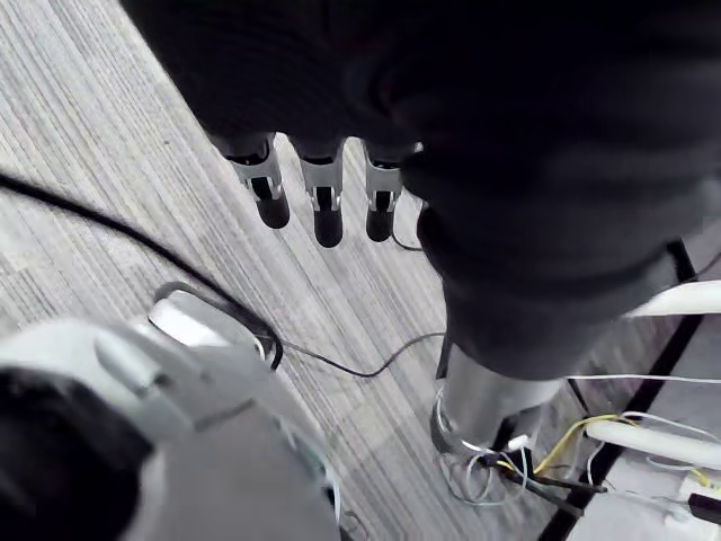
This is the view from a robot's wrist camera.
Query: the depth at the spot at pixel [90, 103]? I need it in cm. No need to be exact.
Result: The distance between the lens and the spot at pixel [90, 103] is 50 cm.
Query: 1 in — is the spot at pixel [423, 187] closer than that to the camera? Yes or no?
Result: No.
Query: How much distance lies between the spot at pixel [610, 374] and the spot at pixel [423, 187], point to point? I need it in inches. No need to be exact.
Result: The spot at pixel [610, 374] and the spot at pixel [423, 187] sit about 45 in from each other.
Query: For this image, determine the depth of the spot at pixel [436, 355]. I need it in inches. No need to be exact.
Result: The range from the camera to the spot at pixel [436, 355] is 29 in.
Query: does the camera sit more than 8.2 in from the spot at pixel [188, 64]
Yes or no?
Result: No.
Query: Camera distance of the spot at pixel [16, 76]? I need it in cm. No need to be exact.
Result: In this image, the depth of the spot at pixel [16, 76] is roughly 46 cm.
